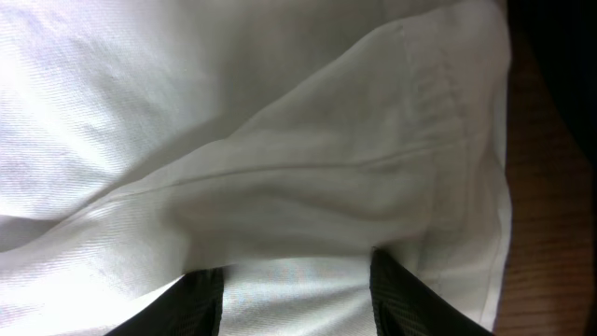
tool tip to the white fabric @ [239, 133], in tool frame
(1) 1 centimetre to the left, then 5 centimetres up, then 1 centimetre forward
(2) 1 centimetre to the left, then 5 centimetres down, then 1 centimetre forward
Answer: 1
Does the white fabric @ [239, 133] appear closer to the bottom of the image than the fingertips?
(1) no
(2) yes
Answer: 1
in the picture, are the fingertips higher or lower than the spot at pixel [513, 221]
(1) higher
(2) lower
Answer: 2
